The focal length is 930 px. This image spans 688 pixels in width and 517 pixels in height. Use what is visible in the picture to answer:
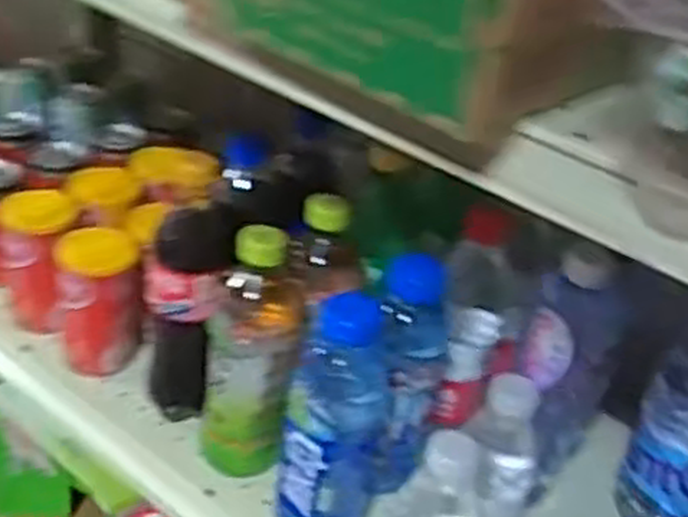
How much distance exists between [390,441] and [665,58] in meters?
0.413

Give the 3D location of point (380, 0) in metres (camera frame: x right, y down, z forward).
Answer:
(0.015, -0.104, 0.383)

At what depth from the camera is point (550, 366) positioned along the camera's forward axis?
2.226 ft

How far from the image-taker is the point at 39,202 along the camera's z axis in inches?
32.91

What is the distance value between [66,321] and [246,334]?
0.213 m

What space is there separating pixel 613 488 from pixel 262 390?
1.004ft

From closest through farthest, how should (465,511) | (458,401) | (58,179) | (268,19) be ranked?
1. (268,19)
2. (465,511)
3. (458,401)
4. (58,179)

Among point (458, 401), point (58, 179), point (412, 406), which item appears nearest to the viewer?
point (412, 406)

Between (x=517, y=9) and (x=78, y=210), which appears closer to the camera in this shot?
(x=517, y=9)

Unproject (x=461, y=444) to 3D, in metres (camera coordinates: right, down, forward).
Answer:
(0.076, 0.120, 0.598)

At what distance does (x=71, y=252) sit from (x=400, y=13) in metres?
0.458

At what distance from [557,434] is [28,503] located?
0.657 metres

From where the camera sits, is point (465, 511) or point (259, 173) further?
point (259, 173)

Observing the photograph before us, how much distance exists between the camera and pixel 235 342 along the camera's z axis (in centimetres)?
68.1

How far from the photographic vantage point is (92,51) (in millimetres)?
1111

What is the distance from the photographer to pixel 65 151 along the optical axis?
94.7cm

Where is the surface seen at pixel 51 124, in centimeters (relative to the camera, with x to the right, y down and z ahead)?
(-32.2, -14.6, 101.9)

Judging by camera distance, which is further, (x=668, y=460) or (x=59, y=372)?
(x=59, y=372)

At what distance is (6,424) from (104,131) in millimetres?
334

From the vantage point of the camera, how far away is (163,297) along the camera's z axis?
2.379ft

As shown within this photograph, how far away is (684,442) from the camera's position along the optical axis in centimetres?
69.4

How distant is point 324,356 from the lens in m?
0.626

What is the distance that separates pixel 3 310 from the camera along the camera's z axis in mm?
890
